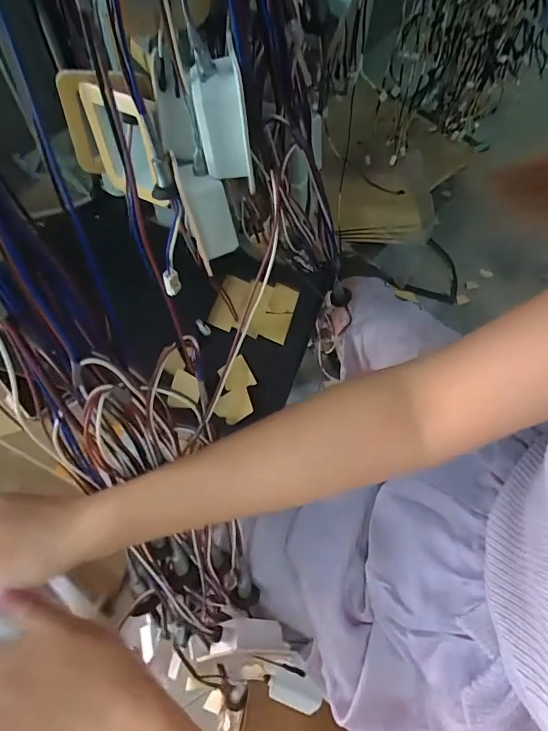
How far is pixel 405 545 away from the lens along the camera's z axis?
361mm

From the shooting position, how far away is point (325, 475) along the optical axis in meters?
0.29

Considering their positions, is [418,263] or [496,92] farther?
[496,92]

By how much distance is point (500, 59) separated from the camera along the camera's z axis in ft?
4.24

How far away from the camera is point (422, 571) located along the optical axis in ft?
1.14

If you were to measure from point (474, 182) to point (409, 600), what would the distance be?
5.179 ft

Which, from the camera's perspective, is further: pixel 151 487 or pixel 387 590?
pixel 387 590

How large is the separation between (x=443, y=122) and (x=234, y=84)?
1.65 m

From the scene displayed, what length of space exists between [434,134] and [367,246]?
2.128 ft

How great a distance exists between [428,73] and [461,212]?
0.47m

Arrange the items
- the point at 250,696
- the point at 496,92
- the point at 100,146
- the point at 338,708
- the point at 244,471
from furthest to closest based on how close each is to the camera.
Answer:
the point at 496,92 → the point at 250,696 → the point at 338,708 → the point at 100,146 → the point at 244,471

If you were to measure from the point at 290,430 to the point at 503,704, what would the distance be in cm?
24.5

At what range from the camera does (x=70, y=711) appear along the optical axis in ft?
0.90

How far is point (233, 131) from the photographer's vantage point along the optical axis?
0.27 m

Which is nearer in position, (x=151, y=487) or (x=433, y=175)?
(x=151, y=487)

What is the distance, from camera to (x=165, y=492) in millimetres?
293

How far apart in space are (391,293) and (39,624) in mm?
589

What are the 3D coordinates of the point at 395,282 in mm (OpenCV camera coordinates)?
(367, -251, 1290)

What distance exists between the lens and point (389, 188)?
128.2 centimetres

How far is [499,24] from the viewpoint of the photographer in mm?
1227

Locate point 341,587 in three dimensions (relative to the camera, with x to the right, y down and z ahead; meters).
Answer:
(0.060, 0.199, 0.382)

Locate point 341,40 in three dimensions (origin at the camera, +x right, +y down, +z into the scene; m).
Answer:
(0.062, -0.299, 0.392)

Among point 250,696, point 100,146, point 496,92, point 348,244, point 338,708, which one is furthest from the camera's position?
point 496,92
